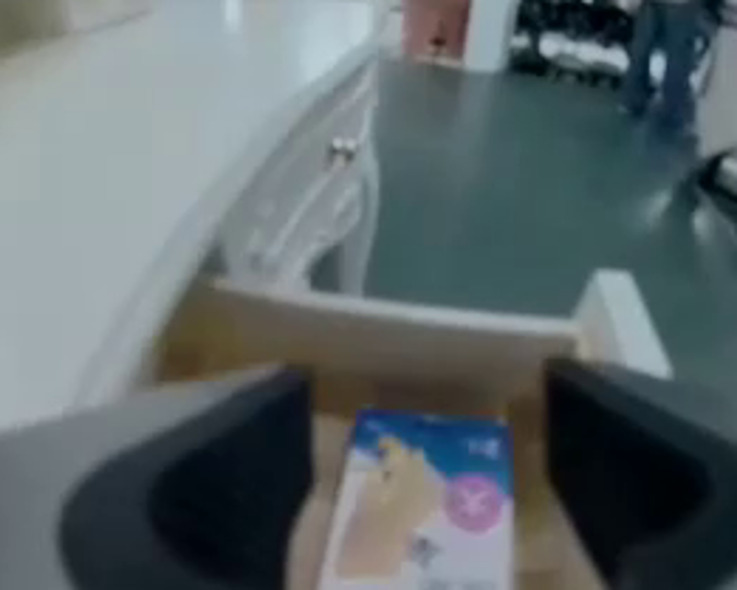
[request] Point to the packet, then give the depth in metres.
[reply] [422, 546], 0.21 m
